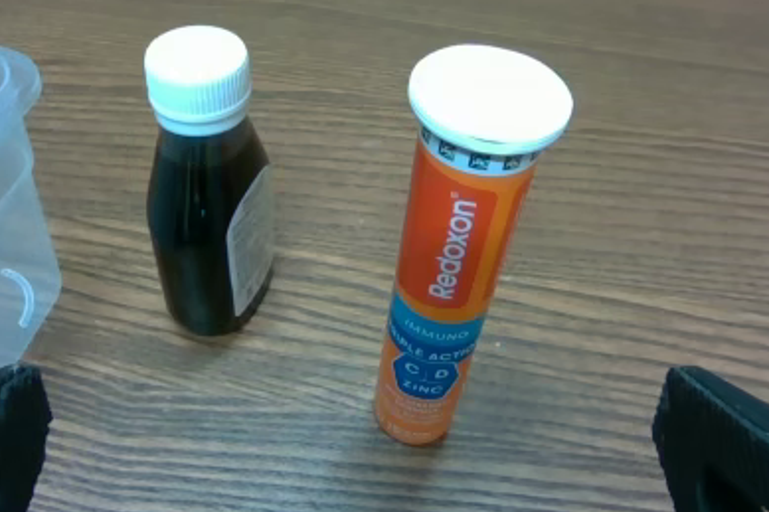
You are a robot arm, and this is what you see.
For the dark bottle near 210,198, the width is 0.040 m.
A string stretched from the dark bottle near 210,198 to the container near 491,99 would measure 0.101 m.
The container near 491,99 appears at a camera distance of 0.132 m.
